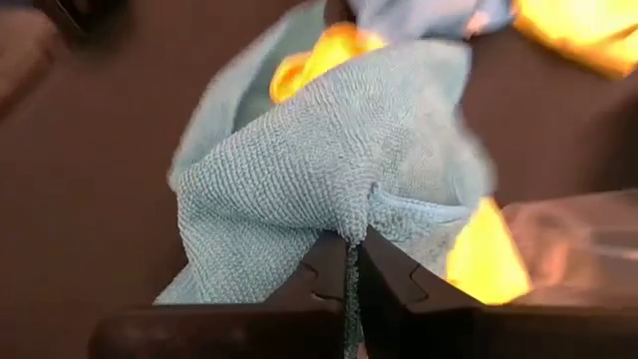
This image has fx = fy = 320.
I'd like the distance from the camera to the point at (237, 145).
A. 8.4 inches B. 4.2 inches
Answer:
B
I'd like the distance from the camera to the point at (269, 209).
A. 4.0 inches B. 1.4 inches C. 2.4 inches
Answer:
A
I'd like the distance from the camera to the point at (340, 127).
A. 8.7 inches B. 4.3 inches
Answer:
B
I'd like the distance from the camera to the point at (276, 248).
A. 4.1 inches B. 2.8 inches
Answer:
A
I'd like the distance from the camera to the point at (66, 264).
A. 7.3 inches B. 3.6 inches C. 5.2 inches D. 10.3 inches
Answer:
A
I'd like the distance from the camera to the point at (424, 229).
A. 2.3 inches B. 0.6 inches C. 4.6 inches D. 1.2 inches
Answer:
C
